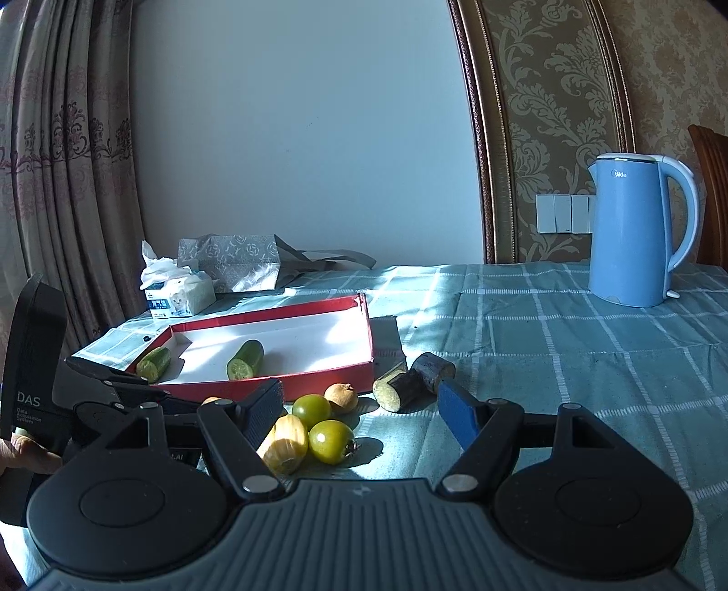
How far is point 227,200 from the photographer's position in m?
1.026

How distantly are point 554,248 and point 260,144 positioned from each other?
2.849 ft

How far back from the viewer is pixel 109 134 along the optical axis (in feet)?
3.018

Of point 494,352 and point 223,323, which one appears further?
point 223,323

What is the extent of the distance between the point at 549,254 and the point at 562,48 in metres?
0.516

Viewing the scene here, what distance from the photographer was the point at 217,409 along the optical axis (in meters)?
0.087

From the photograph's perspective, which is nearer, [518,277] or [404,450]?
[404,450]

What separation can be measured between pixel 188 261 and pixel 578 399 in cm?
77.9

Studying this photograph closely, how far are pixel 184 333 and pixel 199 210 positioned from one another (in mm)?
744

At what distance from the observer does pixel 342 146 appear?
85.3 cm

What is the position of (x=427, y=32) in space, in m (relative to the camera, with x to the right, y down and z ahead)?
(0.169, -0.690, 0.653)

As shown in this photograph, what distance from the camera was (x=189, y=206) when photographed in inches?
42.73

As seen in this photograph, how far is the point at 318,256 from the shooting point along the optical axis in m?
0.831

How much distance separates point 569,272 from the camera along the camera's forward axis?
1.854ft

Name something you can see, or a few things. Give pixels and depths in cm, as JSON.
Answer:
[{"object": "tomatoes", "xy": [331, 440], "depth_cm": 23.8}]

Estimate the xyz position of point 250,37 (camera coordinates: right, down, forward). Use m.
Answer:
(-0.349, -0.846, 0.795)

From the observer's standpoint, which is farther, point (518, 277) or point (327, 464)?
point (518, 277)

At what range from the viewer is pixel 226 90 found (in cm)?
88.8
